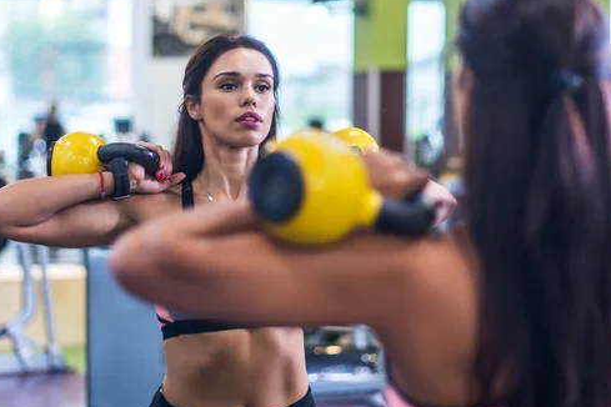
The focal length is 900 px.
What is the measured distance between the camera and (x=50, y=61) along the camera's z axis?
10982 millimetres

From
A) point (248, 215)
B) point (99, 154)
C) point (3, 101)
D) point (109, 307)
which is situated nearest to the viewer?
point (248, 215)

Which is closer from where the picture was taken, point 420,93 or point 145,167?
point 145,167

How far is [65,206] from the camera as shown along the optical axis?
76.8 inches

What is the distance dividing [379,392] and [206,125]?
9.26 feet

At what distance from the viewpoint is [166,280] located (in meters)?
1.01

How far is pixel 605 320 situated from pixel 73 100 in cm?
1060

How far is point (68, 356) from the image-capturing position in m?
6.64

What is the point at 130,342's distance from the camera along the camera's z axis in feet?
13.1

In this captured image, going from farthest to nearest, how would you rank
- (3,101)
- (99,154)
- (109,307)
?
(3,101)
(109,307)
(99,154)

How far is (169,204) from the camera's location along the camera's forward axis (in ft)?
6.81

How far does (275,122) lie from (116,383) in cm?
206

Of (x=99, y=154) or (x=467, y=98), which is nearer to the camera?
(x=467, y=98)

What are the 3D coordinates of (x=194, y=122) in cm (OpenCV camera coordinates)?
(-27, -20, 223)

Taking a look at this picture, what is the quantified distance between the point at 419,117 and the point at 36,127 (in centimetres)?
487

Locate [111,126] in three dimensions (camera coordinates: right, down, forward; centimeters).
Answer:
(-234, -93, 1094)

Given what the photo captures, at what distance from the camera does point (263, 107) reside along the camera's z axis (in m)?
2.09

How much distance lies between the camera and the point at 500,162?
3.40 ft

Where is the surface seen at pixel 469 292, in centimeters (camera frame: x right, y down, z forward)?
(19, 10, 105)

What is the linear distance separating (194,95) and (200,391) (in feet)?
2.33

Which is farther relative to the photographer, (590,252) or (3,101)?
(3,101)

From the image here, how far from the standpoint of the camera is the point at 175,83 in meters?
11.1

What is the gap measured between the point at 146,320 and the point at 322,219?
3.18 metres
